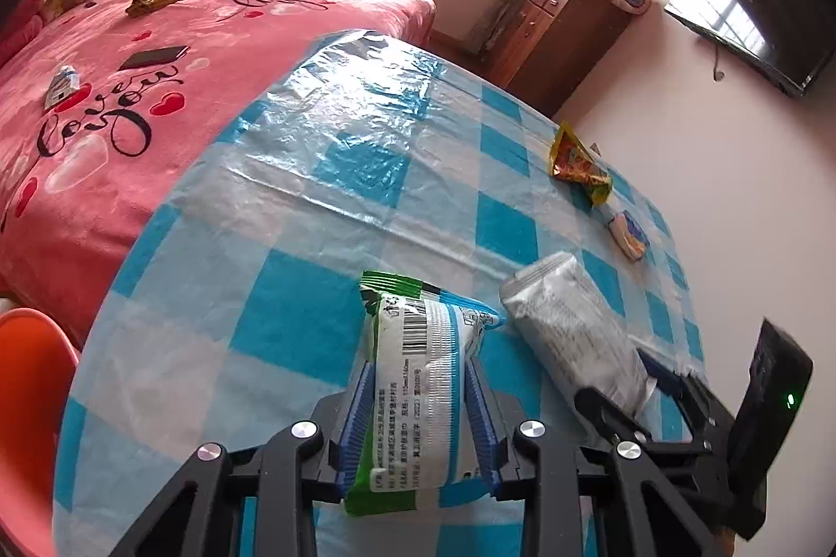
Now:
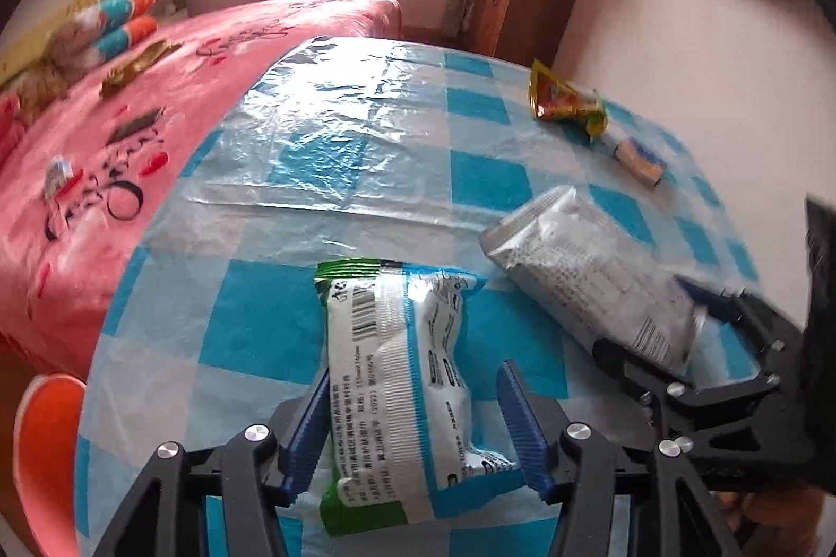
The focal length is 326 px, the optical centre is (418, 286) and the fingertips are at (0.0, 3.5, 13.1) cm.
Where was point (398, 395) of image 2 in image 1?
[439, 407]
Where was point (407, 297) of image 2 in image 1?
[454, 326]
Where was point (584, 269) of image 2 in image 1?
[573, 331]
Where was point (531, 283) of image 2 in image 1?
[532, 334]
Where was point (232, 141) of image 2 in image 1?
[279, 119]
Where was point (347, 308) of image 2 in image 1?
[398, 323]
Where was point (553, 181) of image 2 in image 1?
[556, 241]
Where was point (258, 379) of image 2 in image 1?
[291, 373]
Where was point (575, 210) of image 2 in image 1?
[574, 279]
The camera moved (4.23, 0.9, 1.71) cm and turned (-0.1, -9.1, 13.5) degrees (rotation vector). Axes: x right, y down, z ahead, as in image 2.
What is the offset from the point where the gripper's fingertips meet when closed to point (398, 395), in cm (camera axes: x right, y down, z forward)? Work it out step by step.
Match in image 1: (439, 407)
Lens distortion: small
Corrected for the turn = (439, 407) rotated by (0.1, 9.1, -13.5) degrees = (520, 395)
Shift in x = 520 - 398 = 122 px
Pixels from centre = 520 - 418 = 102 px
Depth = (focal length × move right - pixels from centre × move ahead) / shift = (326 × 4.23 - 102 × 1.71) / 122 = (1378.98 - 174.42) / 122 = 1204.56 / 122 = 9.9 cm
Right of the camera ≈ -0.6 cm
Down from the camera ≈ 3.5 cm
Offset = (right, down, depth) - fingertips = (-0.6, 3.5, 9.9) - (0.0, 3.5, 13.1) = (-0.6, 0.0, -3.2) cm
Would closing now pinch that exact spot? maybe
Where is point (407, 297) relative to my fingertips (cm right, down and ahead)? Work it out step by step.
Match in image 1: (454, 326)
Lens distortion: small
Corrected for the turn = (454, 326) rotated by (0.1, 9.1, -13.5) degrees = (516, 311)
Shift in x = 516 - 407 = 109 px
Pixels from centre = 516 - 418 = 98 px
Depth = (focal length × move right - pixels from centre × move ahead) / shift = (326 × 4.23 - 98 × 1.71) / 109 = (1378.98 - 167.58) / 109 = 1211.4 / 109 = 11.1 cm
Right of the camera = (x - centre x) × depth / focal length = (407 - 418) × 11.1 / 326 = -0.4 cm
Down from the camera = (y - centre y) × depth / focal length = (297 - 286) × 11.1 / 326 = 0.4 cm
Offset = (right, down, depth) - fingertips = (-0.4, 0.4, 11.1) - (0.0, 3.5, 13.1) = (-0.4, -3.1, -2.0) cm
Would closing now pinch that exact spot? no
